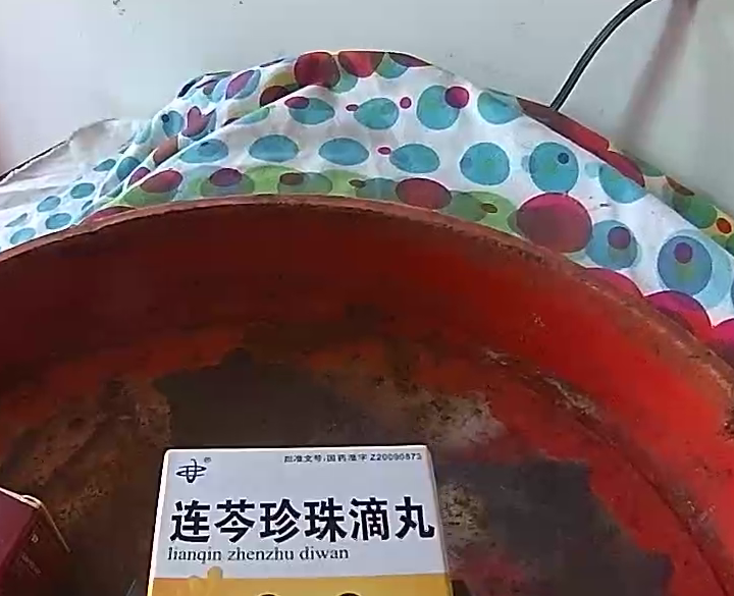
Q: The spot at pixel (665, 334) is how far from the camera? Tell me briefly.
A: 17.1 centimeters.
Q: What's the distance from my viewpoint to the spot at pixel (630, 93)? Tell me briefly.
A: 31.1 centimeters or so.
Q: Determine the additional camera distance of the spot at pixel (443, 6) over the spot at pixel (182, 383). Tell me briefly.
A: Approximately 16.6 centimeters.
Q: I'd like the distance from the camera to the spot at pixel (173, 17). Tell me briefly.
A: The spot at pixel (173, 17) sits about 50.4 centimeters away.
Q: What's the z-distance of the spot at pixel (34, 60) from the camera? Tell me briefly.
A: About 69.9 centimeters.
